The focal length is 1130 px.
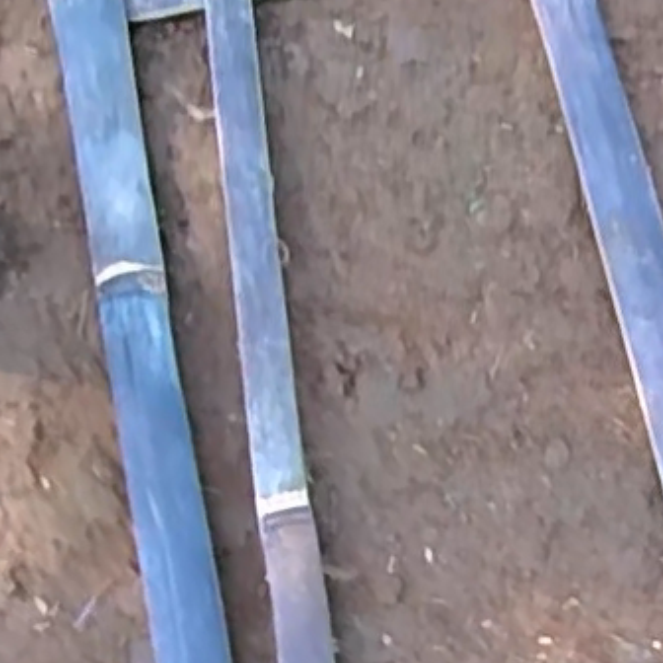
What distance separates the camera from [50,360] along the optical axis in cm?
61.2

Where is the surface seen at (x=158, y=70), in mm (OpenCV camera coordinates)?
(-93, -141, 668)

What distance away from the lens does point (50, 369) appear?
60.9 cm

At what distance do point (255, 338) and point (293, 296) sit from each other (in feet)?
0.152

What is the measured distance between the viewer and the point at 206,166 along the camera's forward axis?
0.641m

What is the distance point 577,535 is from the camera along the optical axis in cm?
55.5

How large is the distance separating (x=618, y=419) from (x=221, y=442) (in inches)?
8.14

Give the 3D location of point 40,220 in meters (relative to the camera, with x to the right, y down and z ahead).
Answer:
(-0.155, -0.057, 0.645)

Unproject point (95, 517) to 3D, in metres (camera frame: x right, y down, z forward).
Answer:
(-0.119, 0.095, 0.577)

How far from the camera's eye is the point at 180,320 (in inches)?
24.47

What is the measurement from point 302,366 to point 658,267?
0.191m

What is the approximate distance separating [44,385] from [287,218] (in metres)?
0.156

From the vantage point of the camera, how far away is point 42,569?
1.881 ft

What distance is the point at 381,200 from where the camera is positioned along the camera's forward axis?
629mm

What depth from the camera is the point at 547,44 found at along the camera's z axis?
0.638 metres

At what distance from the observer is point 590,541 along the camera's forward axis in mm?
554
